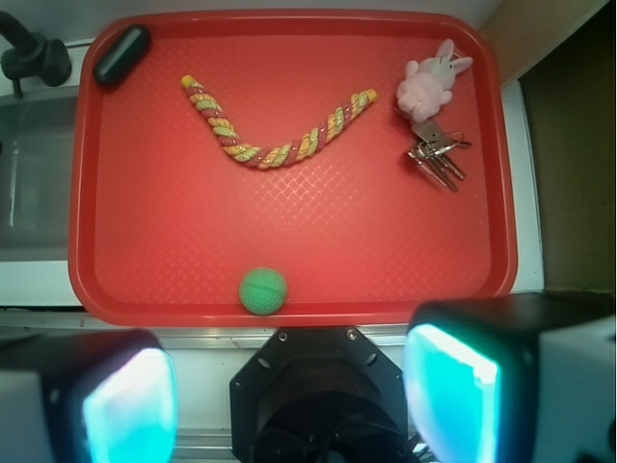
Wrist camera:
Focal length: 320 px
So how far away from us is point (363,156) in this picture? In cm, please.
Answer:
30.3 cm
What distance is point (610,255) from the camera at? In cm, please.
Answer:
23.3 cm
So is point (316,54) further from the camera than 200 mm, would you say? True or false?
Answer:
True
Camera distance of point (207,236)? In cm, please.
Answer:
29.2 cm
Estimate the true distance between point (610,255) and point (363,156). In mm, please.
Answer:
224 mm
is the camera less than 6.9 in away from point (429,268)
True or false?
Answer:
False
